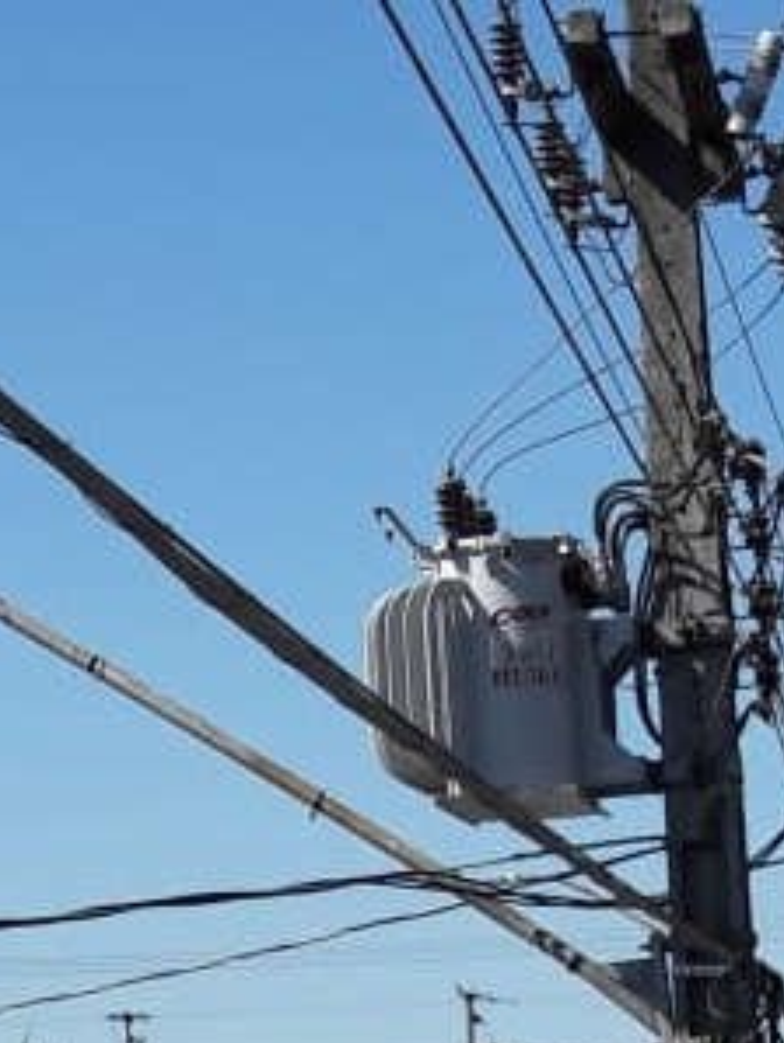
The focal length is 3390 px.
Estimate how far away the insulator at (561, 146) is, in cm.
1346.1
